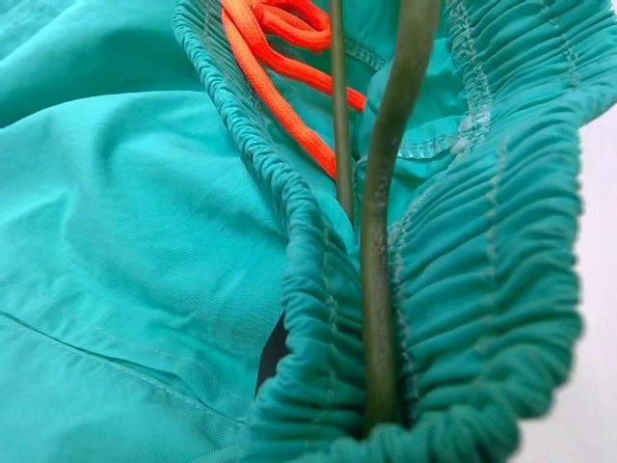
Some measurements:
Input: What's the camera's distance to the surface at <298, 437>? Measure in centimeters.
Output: 6.3
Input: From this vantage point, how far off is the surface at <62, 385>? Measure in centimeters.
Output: 10.6
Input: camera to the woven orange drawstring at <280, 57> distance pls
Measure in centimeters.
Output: 12.8
